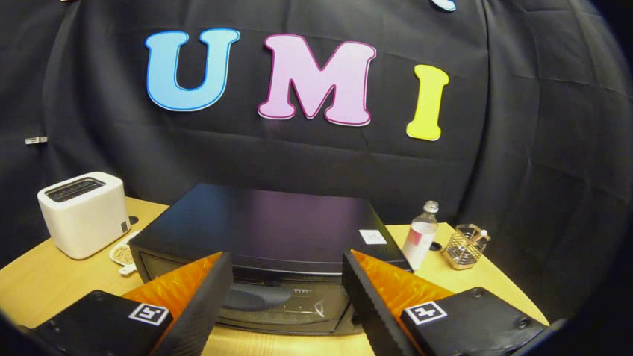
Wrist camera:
**Question:** Seen from the camera, which is farther off, the toaster oven at (269, 235) or pixel (93, 92)?
A. the toaster oven at (269, 235)
B. pixel (93, 92)
**Answer:** B

**Question:** Seen from the camera, which is farther off, pixel (200, 155) or pixel (292, 287)?
A. pixel (200, 155)
B. pixel (292, 287)
**Answer:** A

**Question:** Seen from the camera, which is farther off, pixel (361, 315) or pixel (348, 52)?
A. pixel (361, 315)
B. pixel (348, 52)
**Answer:** B

**Question:** Judge whether pixel (151, 156) lies more than 10 inches away from the camera.
A. No
B. Yes
**Answer:** B

**Question:** Say the depth of pixel (199, 23).
A. 13.5 inches
B. 22.6 inches
C. 37.8 inches
D. 63.2 inches
**Answer:** B

